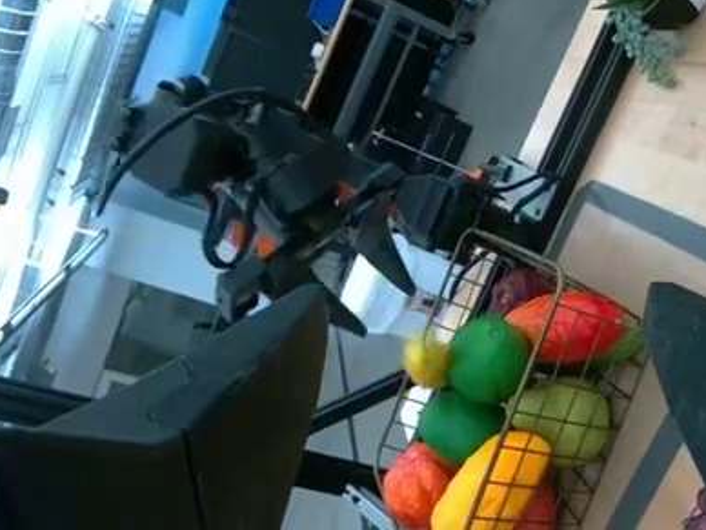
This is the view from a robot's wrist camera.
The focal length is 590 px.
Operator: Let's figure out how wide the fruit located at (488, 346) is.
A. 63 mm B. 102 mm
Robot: A. 63 mm
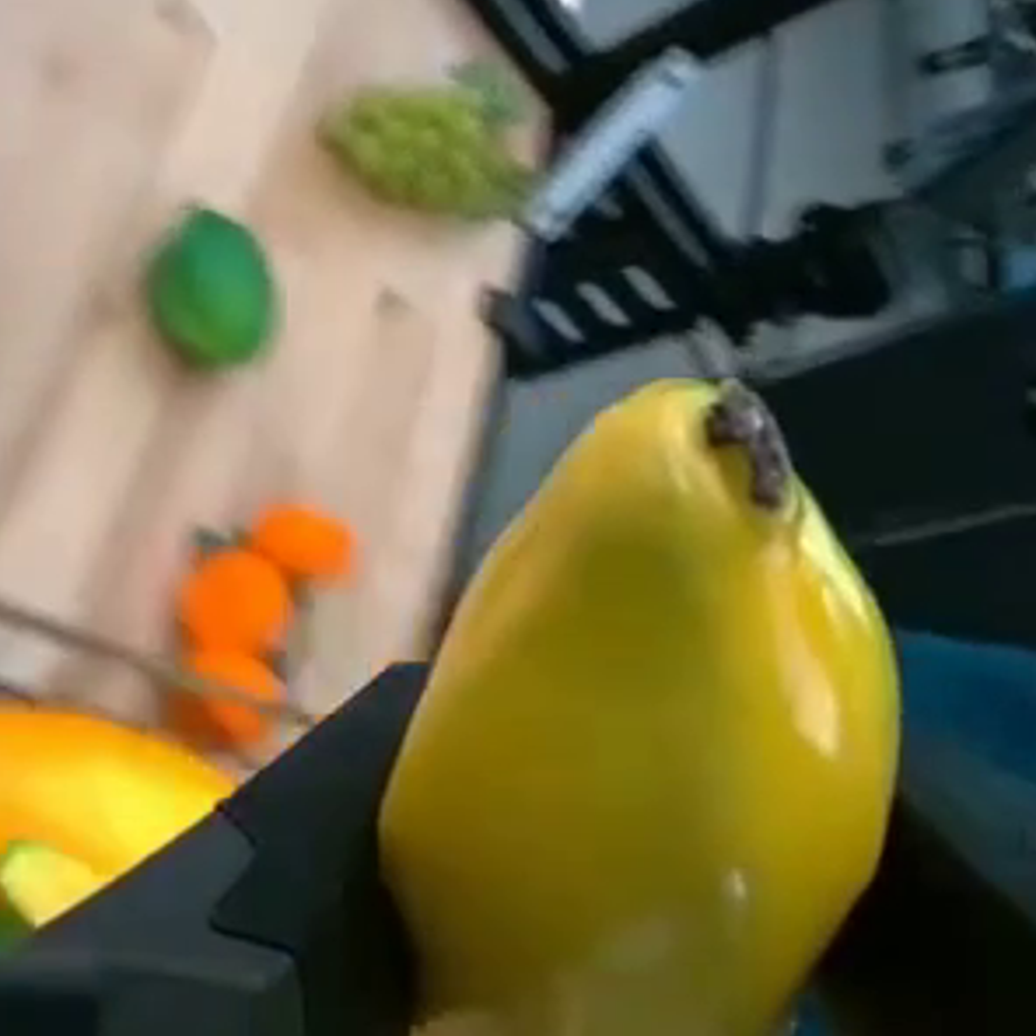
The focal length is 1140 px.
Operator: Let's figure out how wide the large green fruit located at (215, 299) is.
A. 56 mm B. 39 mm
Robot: A. 56 mm
